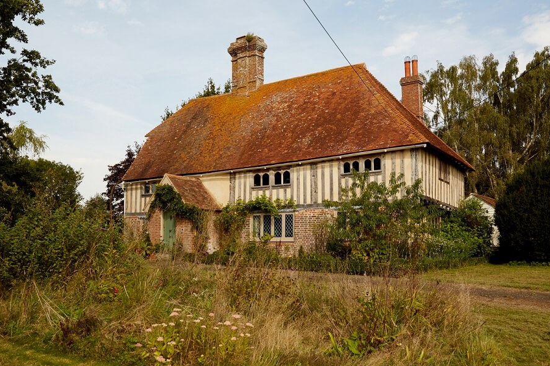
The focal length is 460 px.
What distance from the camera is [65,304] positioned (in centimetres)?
619

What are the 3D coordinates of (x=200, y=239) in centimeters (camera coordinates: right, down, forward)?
(-141, 107, 859)

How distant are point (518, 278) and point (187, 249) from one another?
11983 millimetres

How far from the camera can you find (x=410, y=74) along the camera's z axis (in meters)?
22.2

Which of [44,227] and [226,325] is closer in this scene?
[226,325]

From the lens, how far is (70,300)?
20.8 feet

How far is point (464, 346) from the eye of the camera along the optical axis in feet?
16.2

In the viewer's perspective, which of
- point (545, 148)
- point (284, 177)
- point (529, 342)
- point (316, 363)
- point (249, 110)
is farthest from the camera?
point (545, 148)

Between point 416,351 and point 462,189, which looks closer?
point 416,351

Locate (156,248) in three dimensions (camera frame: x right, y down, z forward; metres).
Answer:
(-2.42, 1.34, 9.30)

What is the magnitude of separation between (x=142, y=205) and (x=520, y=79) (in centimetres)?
2382

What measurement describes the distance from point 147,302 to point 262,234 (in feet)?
40.8

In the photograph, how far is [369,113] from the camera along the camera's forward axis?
17784 mm

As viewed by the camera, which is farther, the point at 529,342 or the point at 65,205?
the point at 65,205

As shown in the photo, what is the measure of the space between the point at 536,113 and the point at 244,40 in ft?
60.0

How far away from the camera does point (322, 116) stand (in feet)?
62.5

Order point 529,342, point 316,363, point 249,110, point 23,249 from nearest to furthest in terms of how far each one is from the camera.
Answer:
point 316,363
point 529,342
point 23,249
point 249,110

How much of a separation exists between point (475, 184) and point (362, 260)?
20106 mm

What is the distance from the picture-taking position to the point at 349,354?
4859mm

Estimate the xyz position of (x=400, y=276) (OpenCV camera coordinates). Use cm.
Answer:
(162, 121, 587)

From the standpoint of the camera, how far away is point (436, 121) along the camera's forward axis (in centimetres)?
3086

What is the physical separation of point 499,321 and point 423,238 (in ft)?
26.5

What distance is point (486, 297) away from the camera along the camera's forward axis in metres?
8.80
